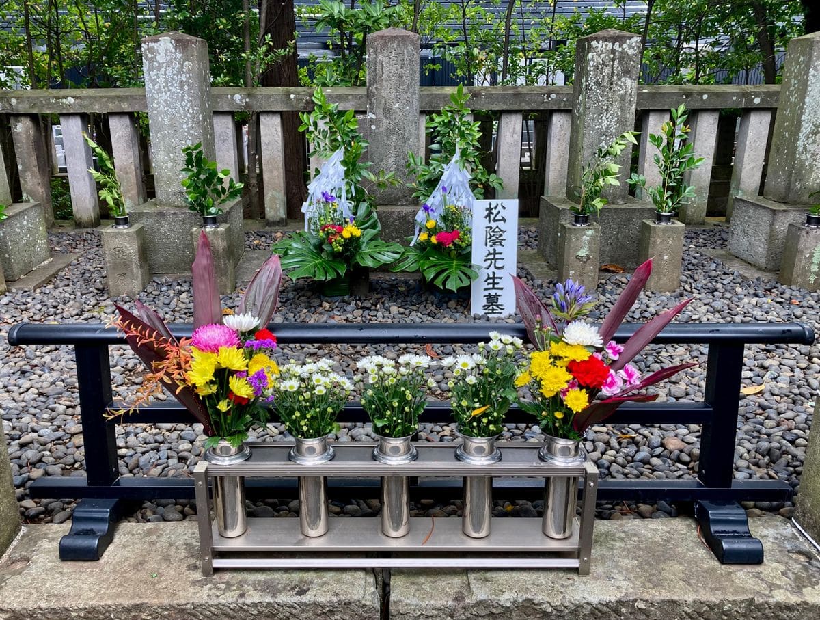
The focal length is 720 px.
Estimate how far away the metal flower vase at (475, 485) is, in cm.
192.9
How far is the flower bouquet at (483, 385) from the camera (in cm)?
192.7
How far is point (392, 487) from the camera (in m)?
1.935
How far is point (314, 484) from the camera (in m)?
1.942
